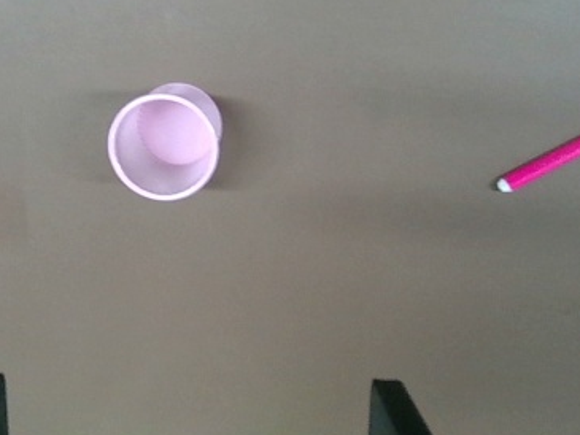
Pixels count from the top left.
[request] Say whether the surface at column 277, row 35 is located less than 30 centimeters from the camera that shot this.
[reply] No.
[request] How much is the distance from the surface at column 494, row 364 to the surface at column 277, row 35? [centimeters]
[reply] It comes to 41.2 centimeters.
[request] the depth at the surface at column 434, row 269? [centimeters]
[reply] It's about 64.3 centimeters away.
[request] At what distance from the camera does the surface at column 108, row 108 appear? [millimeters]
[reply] It's 574 millimeters away.
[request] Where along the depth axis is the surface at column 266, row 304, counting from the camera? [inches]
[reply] Estimated at 25.6 inches.
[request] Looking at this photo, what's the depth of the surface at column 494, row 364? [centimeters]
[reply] The camera is 68.3 centimeters from the surface at column 494, row 364.
